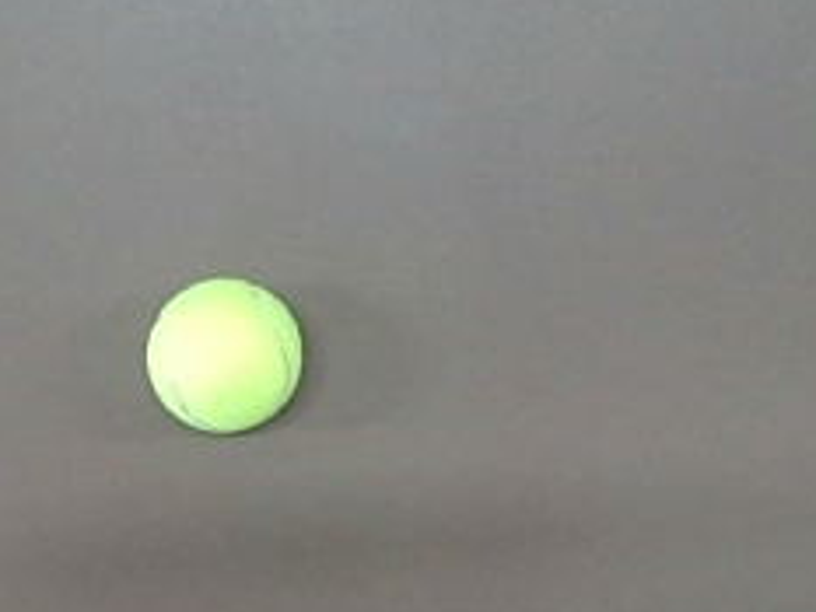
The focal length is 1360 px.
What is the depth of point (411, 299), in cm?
60.7
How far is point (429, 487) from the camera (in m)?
0.621
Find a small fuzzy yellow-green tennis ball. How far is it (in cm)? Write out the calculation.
Position in the image: (222, 340)
Edges: (225, 278), (225, 431)
Span in pixels = 431 − 278 = 153 px
Real span ≈ 6.6 cm
Distance = focal length × real span / span in pixels = 1360 × 6.6 / 153 = 58.7 cm
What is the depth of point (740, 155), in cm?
58.9
